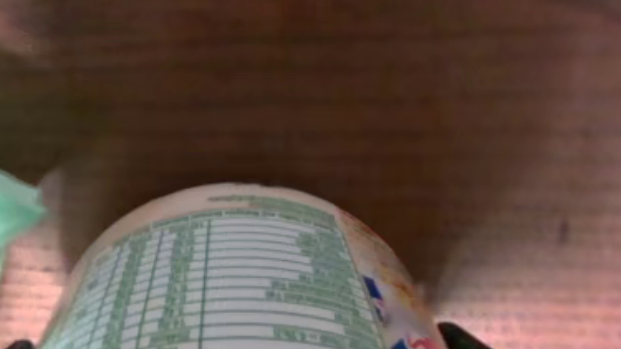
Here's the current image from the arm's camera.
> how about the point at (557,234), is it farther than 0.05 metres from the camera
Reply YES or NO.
YES
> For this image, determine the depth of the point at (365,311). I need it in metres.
Estimated at 0.072 metres.
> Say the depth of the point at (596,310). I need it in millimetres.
It's roughly 109 millimetres from the lens.
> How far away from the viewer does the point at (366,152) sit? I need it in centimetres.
Depth: 9.4 centimetres.
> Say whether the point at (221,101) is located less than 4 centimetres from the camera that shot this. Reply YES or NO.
NO
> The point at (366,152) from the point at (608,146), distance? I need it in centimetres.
Close to 3.9 centimetres.
